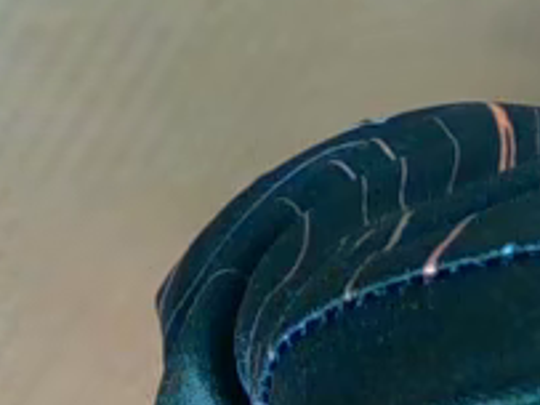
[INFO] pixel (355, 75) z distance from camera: 28 centimetres.
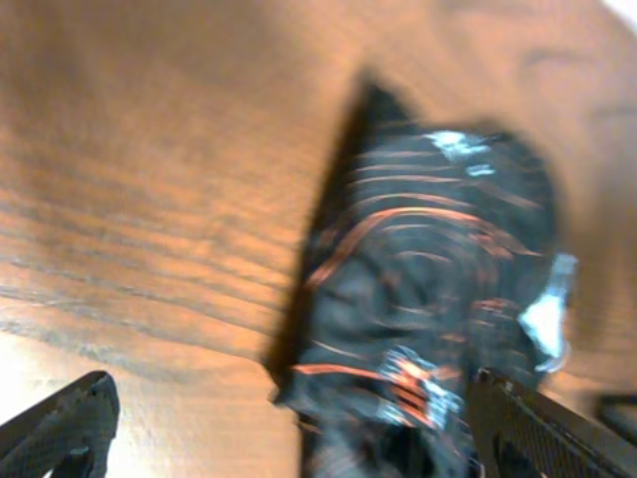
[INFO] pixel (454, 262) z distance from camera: 26 centimetres.
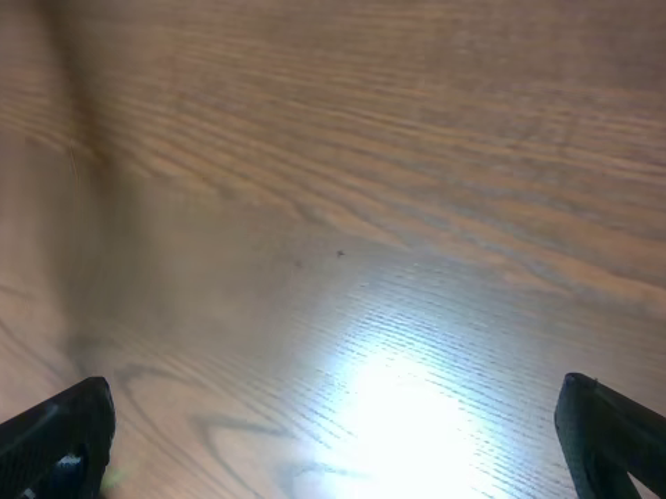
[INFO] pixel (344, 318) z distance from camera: 35 centimetres.
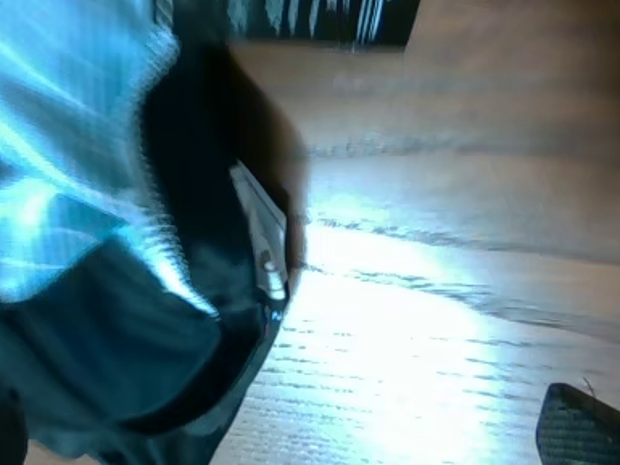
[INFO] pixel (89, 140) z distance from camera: 12 centimetres.
